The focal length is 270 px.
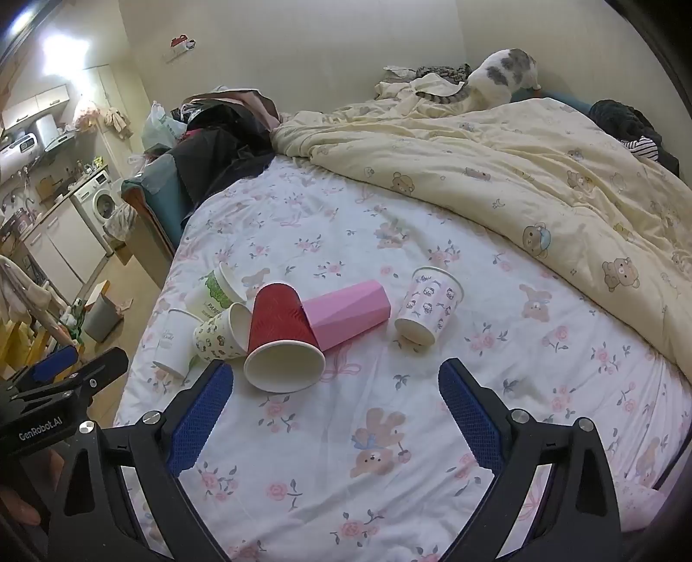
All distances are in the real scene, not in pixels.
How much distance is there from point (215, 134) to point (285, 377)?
958 mm

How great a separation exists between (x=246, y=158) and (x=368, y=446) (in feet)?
3.536

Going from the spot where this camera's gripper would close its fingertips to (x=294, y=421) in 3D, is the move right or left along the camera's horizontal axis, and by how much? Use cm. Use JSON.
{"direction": "left", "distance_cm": 4.5}

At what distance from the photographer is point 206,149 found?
0.737 meters

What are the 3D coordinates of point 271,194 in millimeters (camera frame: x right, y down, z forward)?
(-163, -239, 643)

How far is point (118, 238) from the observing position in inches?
27.59

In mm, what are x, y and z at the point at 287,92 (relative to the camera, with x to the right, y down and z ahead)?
(-270, -1117, 1210)

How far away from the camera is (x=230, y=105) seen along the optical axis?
0.928 metres

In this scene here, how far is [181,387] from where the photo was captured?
0.994ft

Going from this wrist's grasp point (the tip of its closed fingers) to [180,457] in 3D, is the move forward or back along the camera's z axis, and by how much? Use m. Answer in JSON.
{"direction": "back", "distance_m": 0.066}

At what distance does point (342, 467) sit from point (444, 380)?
0.171 metres

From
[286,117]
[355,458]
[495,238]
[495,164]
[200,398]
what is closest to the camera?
[200,398]

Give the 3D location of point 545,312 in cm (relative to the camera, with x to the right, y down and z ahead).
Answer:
(26.9, 3.2, 26.1)

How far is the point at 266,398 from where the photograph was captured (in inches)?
11.27

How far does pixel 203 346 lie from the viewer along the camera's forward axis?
295mm

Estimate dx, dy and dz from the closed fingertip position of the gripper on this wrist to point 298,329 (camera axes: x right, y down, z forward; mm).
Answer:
(-39, 6, 139)

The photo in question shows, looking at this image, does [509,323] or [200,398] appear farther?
[509,323]

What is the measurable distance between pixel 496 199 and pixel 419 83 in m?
1.058

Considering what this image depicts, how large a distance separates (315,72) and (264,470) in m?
1.684

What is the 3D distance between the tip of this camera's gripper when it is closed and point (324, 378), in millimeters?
177

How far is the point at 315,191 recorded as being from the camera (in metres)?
0.608

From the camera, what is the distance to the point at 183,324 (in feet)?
1.031

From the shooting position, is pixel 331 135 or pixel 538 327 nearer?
pixel 538 327

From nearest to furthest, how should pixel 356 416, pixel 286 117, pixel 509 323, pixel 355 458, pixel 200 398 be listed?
pixel 200 398 < pixel 355 458 < pixel 356 416 < pixel 509 323 < pixel 286 117

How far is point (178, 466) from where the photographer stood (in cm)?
6.1

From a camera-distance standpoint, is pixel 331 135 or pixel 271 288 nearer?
pixel 271 288

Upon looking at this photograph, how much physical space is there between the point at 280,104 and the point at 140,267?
57.80 inches
